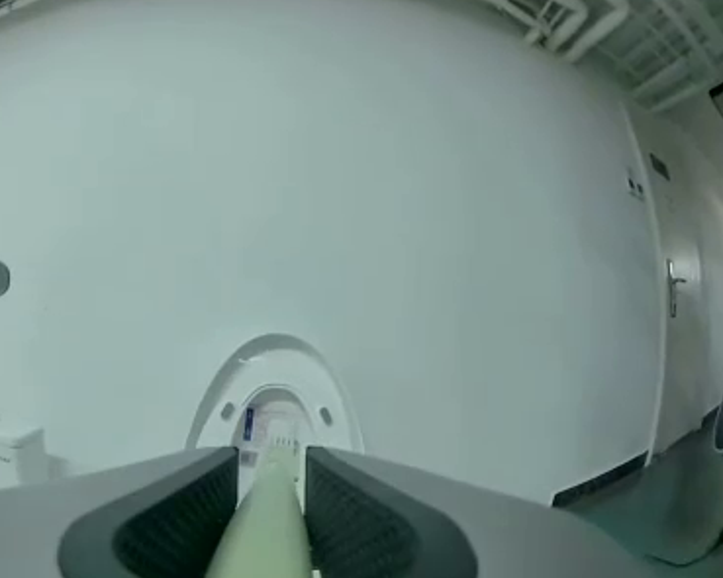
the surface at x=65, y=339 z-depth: 21.2 in
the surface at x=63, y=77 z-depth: 23.8 in
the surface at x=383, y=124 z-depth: 36.9 in
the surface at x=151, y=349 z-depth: 24.5 in
